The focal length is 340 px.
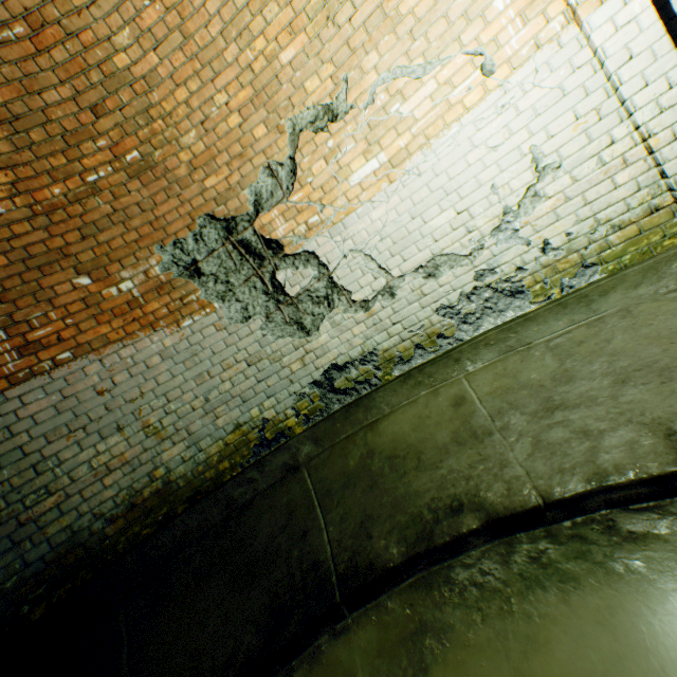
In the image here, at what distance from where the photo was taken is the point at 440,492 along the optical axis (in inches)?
88.0

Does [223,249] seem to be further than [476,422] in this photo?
Yes

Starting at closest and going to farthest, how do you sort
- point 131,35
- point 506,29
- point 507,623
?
1. point 507,623
2. point 506,29
3. point 131,35

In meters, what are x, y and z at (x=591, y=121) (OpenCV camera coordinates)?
(1.76, -1.51, 2.36)

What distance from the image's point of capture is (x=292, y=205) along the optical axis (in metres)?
3.24

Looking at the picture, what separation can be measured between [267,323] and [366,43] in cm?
249

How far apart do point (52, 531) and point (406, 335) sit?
11.0ft

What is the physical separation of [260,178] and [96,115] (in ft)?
4.53

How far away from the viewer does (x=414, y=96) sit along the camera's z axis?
275 cm

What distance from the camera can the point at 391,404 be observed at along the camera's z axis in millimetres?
3264

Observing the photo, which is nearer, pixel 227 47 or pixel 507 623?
pixel 507 623

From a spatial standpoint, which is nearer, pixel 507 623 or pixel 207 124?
pixel 507 623

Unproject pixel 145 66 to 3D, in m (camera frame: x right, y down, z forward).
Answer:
(-1.58, -2.22, 2.76)

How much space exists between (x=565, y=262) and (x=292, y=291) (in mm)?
2364

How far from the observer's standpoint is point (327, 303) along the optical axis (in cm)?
334

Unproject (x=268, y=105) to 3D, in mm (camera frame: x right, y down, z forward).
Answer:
(-624, -2070, 3004)

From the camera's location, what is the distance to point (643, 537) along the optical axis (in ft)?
4.70

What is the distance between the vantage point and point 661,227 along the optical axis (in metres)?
2.36

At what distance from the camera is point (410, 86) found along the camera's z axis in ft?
8.97

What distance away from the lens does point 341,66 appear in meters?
2.82

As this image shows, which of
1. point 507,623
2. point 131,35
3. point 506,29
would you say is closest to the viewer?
point 507,623

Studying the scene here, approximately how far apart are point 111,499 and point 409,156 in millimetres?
3894

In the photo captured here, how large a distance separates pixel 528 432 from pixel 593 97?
7.60ft
